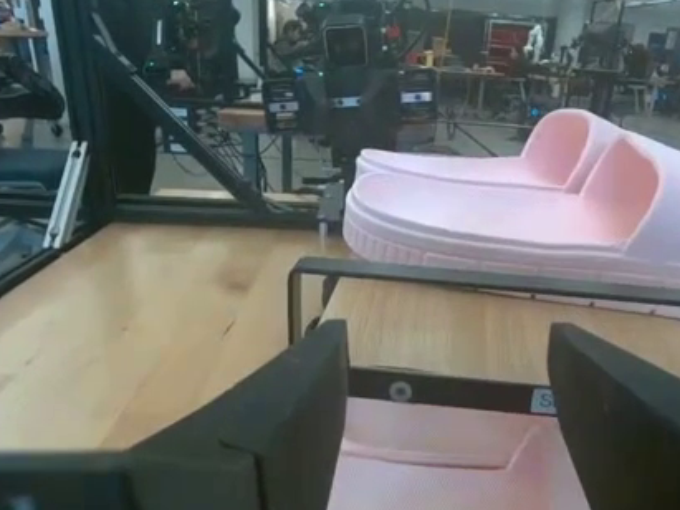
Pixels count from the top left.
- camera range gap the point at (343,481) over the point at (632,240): 89 mm
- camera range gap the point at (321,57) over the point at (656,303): 375 mm
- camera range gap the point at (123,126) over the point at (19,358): 298 mm
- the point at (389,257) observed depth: 233 mm
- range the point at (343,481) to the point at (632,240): 195 mm
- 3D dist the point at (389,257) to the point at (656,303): 111 mm
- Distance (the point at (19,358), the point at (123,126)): 389 mm
